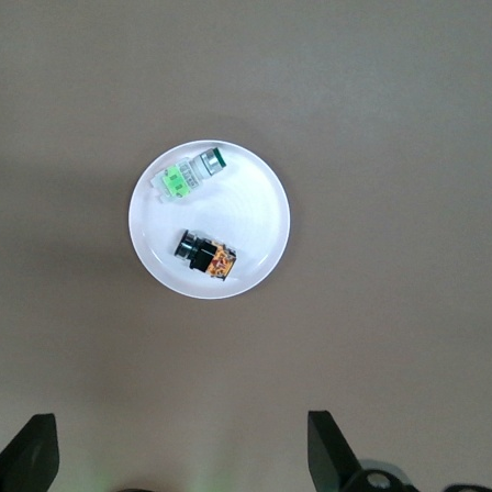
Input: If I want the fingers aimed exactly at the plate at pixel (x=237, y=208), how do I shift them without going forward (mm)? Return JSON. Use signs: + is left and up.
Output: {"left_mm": -46, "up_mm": 87}
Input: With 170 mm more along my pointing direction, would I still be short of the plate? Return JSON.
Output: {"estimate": true}
